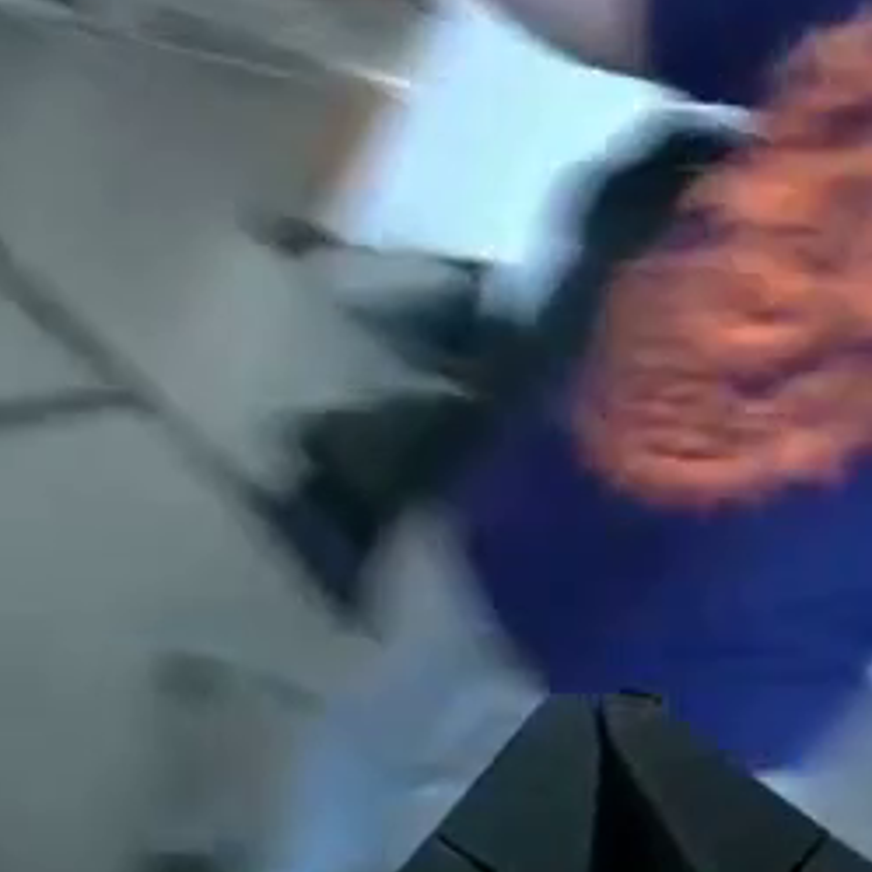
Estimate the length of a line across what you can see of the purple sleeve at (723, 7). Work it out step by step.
Physical size ≈ 11.3 cm
Endpoints: (649, 7), (807, 7)
Apparent size = 807 - 649 = 158 px
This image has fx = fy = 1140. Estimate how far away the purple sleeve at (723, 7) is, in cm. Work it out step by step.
Distance from the camera = focal length * physical size / apparent size = 1140 * 11.3 / 158 = 81.5 cm
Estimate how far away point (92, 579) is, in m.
1.961
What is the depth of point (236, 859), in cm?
151.1
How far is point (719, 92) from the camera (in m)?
0.840
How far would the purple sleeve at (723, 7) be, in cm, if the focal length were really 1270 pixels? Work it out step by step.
Distance from the camera = focal length * physical size / apparent size = 1270 * 11.3 / 158 = 90.8 cm
